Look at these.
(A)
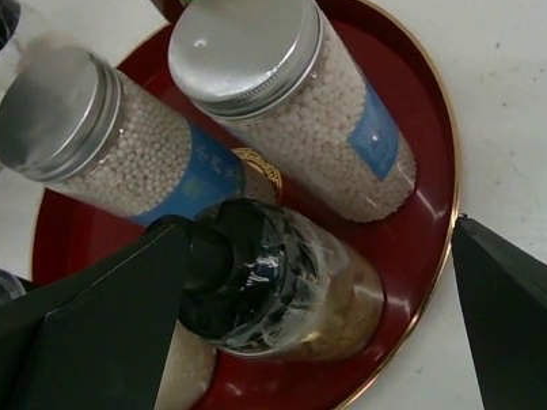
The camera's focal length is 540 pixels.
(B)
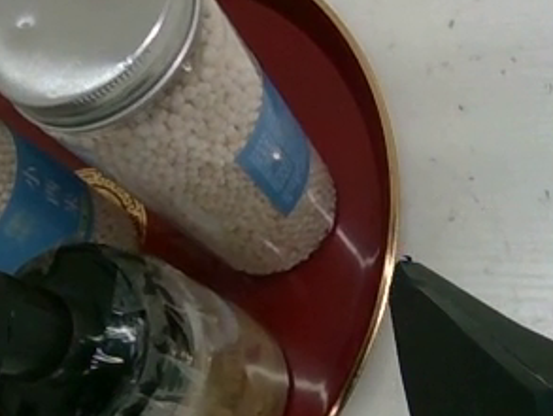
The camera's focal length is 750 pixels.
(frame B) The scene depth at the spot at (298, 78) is 331 mm.
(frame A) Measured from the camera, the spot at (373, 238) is 301 mm away.
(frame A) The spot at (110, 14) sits 490 mm from the camera.
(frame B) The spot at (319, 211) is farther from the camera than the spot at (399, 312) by 139 mm.
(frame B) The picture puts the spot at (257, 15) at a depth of 347 mm.
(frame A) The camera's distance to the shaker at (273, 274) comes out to 199 mm.
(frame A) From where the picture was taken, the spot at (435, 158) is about 296 mm away.
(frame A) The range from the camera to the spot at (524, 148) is 276 mm.
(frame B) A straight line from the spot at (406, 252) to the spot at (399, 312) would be 148 mm long.
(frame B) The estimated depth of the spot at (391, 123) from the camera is 312 mm.
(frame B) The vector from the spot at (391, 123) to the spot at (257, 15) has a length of 86 mm.
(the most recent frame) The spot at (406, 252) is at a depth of 291 mm.
